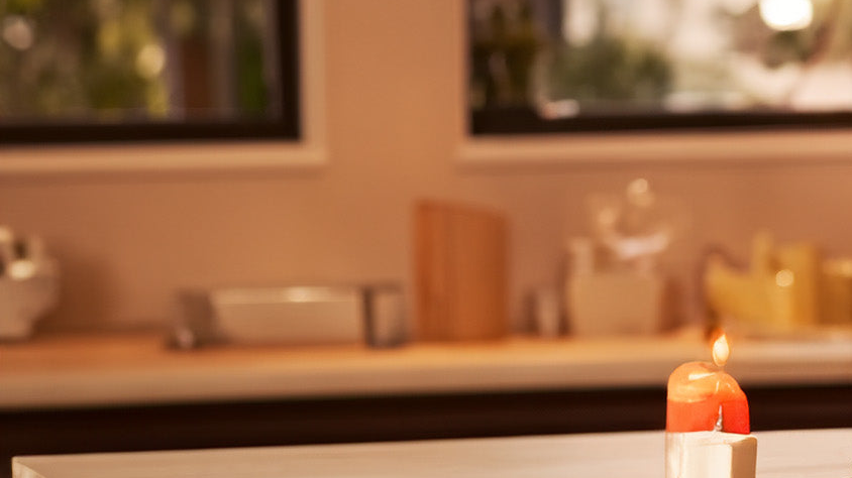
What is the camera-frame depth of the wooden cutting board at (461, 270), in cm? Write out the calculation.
Edges: (460, 202), (460, 341)
Physical span across the line of sight ≈ 17.1 cm
Span in the image = 341 − 202 = 139 px
Focal length ≈ 4720 px
Depth = focal length × physical span / span in the image = 4720 × 17.1 / 139 = 580.7 cm
